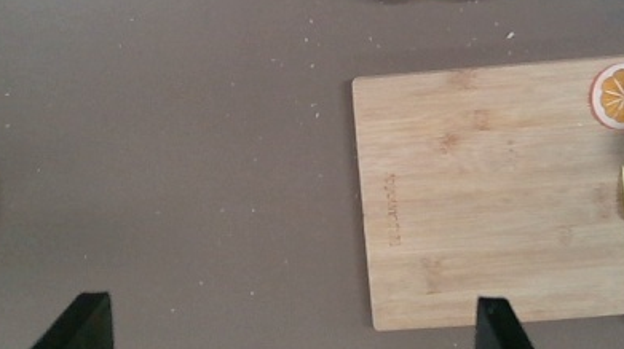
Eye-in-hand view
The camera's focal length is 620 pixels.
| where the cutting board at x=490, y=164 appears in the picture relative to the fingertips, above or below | above |
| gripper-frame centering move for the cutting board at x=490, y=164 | right 0.15 metres, down 0.05 metres |
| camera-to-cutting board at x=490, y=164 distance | 0.55 metres |
